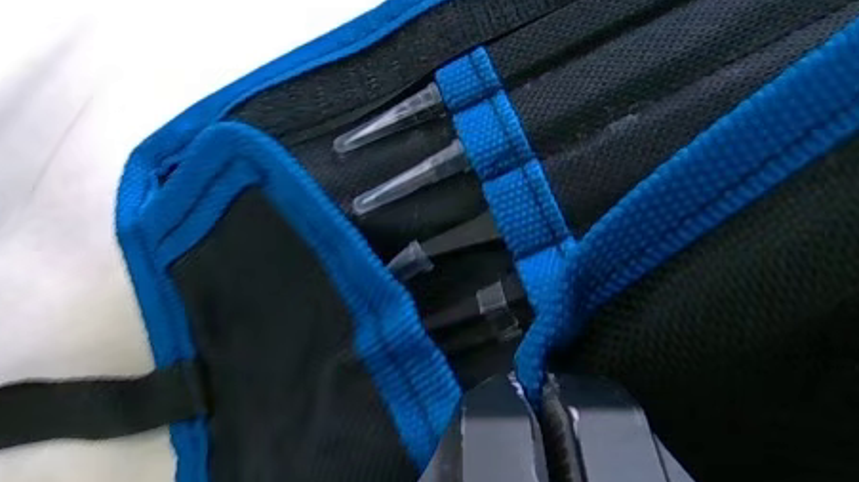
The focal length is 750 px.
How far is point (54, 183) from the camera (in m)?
0.216
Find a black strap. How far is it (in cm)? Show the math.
Position in the image: (88, 408)
Edge pixels: (64, 382), (71, 437)
Size in the image = sqrt((71 - 64)^2 + (437 - 382)^2) = 55 px
True size ≈ 1.3 cm
Distance from the camera = focal length * true size / size in the image = 750 * 1.3 / 55 = 17.7 cm
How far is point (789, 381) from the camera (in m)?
0.091
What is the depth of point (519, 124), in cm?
14.3
